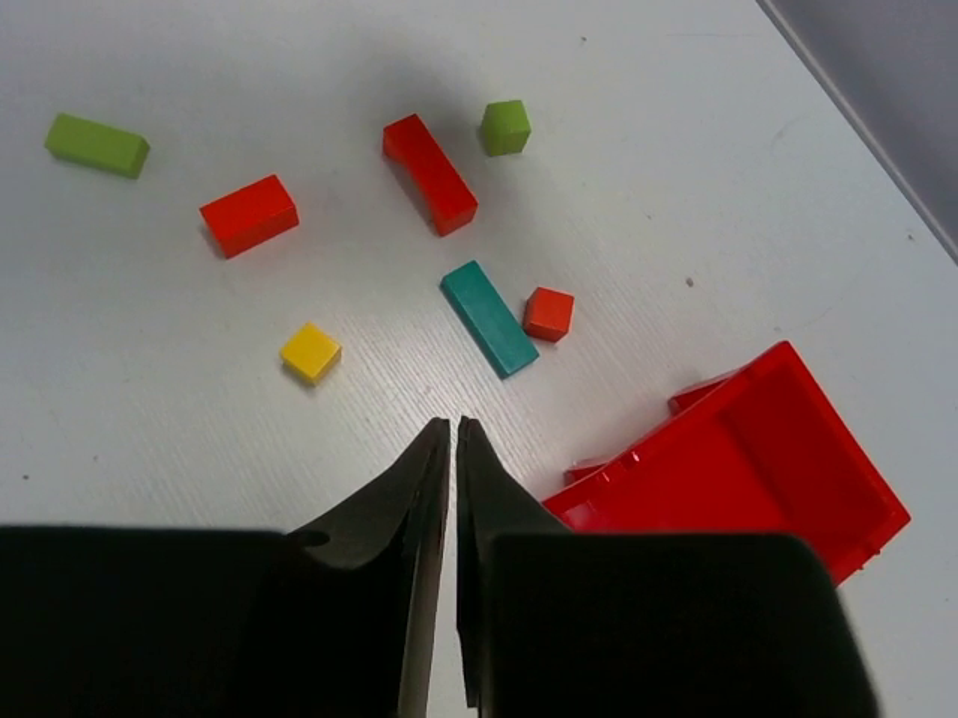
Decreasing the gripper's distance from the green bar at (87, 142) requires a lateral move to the left.
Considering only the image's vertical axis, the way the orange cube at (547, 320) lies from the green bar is down.
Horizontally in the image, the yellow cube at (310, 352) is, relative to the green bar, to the right.
